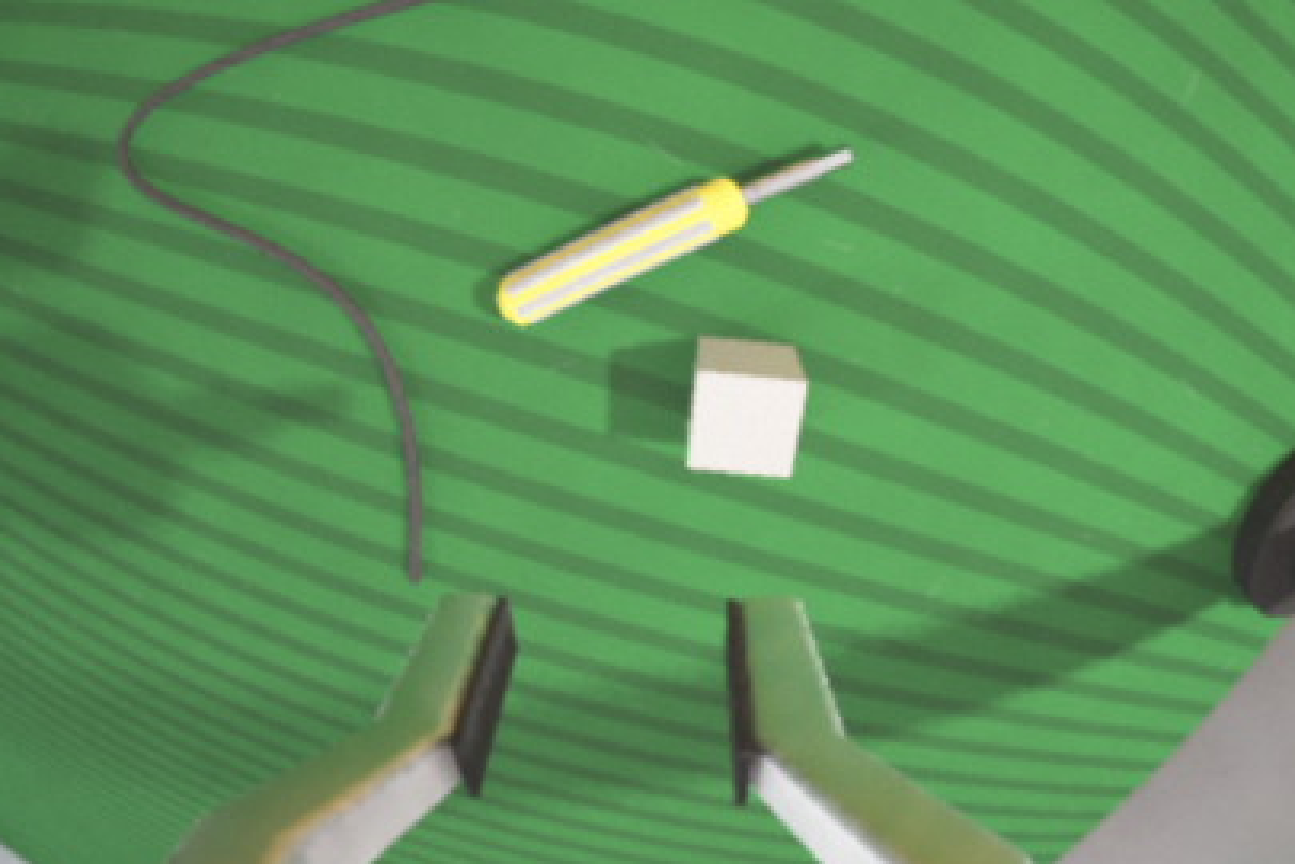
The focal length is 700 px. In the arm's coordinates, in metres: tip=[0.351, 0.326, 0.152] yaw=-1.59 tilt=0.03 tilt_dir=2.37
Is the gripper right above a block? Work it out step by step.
Block: pixel (746, 408)
Spot straight below the gripper: (662, 338)
Gap right in the image ≈ 0.023 m
Gap up in the image ≈ -0.011 m
Image right, in the arm's axes = (cos(yaw), sin(yaw)) = (cos(-1.59), sin(-1.59)) = (-0.019, -1.000)
Image up, in the arm's axes = (-sin(yaw), cos(yaw)) = (1.000, -0.019)
Move = gap right · image right + gap up · image up = 0.023 · (-0.019, -1.000) + (-0.011) · (1.000, -0.019) = (-0.011, -0.023) m
New position = tip + move = (0.351, 0.326) + (-0.011, -0.023) = (0.340, 0.303) m
Length of the move = √((-0.011)² + (-0.023)²) = 0.025 m
Lined up (within 0.02 m)? 0.025 ≥ 0.02, so no
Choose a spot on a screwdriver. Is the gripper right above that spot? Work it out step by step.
Screwdriver: pixel (650, 238)
Spot straight below the gripper: (662, 338)
Gap right in the image ≈ -0.003 m
Gap up in the image ≈ 0.033 m
Image right, in the arm's axes = (cos(yaw), sin(yaw)) = (cos(-1.59), sin(-1.59)) = (-0.019, -1.000)
Image up, in the arm's axes = (-sin(yaw), cos(yaw)) = (1.000, -0.019)
Move = gap right · image right + gap up · image up = -0.003 · (-0.019, -1.000) + 0.033 · (1.000, -0.019) = (0.033, 0.002) m
New position = tip + move = (0.351, 0.326) + (0.033, 0.002) = (0.384, 0.328) m
Length of the move = √(0.033² + 0.002²) = 0.033 m
Lined up (within 0.02 m)? 0.033 ≥ 0.02, so no
